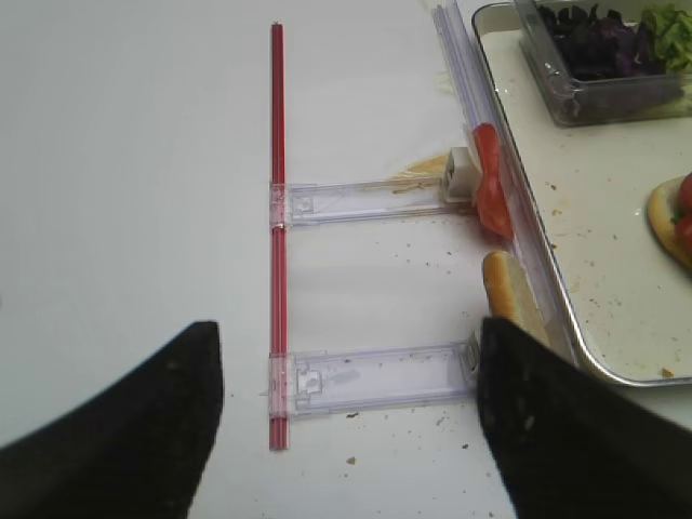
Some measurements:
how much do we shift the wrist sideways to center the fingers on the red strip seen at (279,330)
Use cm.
4.4 cm to the left
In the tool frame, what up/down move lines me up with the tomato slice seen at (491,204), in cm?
4.1 cm down
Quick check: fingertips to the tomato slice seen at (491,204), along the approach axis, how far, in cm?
Approximately 23.5 cm
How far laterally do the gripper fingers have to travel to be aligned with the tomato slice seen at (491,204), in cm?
9.8 cm to the right
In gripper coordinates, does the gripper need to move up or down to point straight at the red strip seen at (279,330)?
Down
